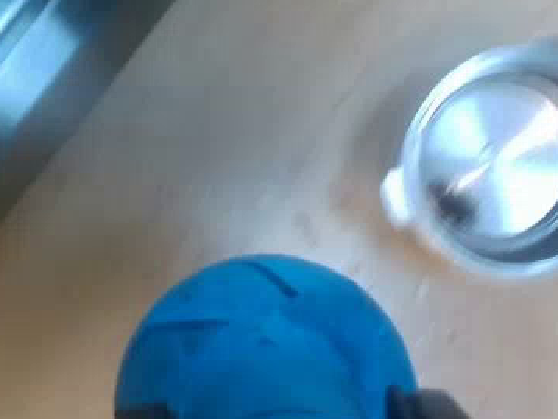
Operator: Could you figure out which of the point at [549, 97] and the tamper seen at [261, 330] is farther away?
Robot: point at [549, 97]
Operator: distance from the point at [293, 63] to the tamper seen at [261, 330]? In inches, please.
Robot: 5.8
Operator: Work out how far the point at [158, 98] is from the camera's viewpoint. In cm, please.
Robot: 26.8
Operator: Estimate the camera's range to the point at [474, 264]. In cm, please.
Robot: 24.4
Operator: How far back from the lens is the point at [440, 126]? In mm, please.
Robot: 251
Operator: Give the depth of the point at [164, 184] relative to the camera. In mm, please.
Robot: 266
